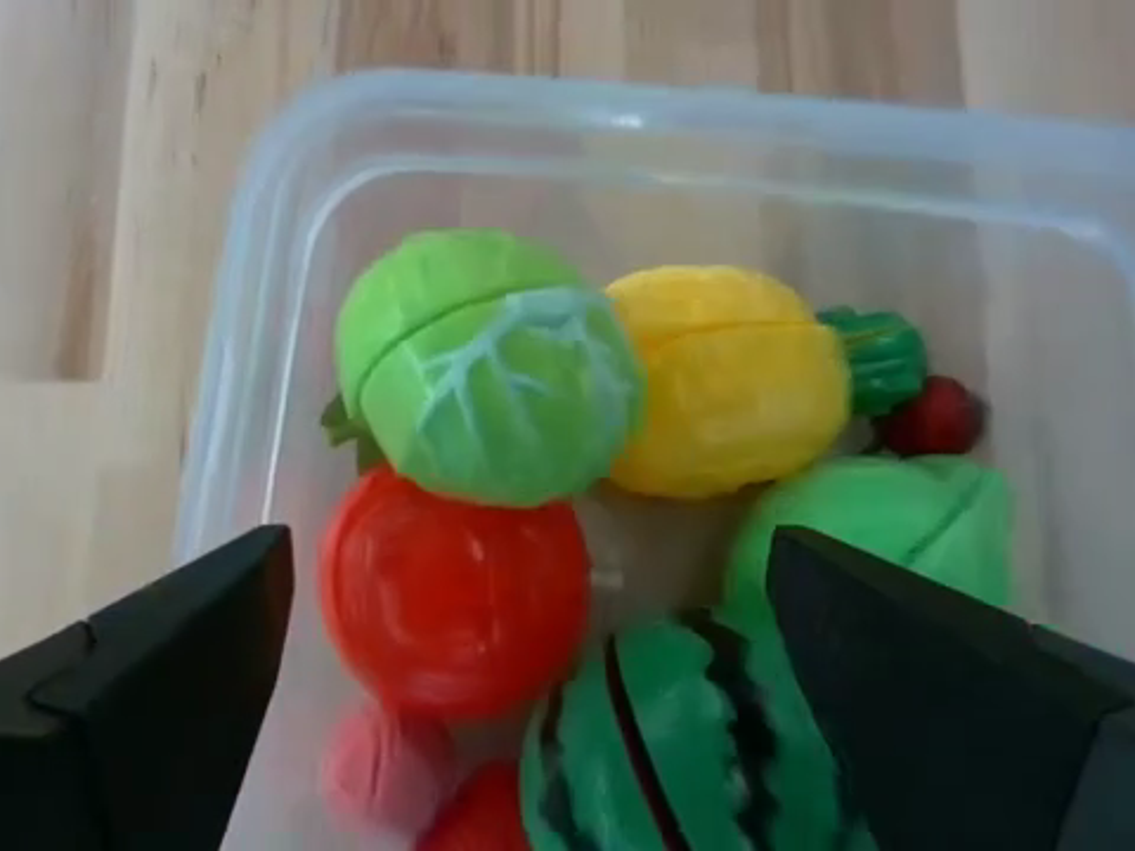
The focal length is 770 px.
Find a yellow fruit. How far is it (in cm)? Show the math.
Location: (734, 377)
Edges: (727, 265), (730, 492)
Size in pixels = √((730 − 727)² + (492 − 265)²) = 227 px
Actual size ≈ 4.5 cm
Depth = focal length × actual size ÷ size in pixels = 770 × 4.5 ÷ 227 = 15.3 cm
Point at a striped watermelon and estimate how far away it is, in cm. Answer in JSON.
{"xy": [663, 733], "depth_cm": 12.9}
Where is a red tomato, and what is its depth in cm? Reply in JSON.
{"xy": [450, 589], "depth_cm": 13.8}
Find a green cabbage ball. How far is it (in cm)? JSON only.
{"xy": [488, 367], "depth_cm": 11.8}
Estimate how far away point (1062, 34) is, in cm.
20.2
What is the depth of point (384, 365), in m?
0.125
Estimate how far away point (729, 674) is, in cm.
13.3
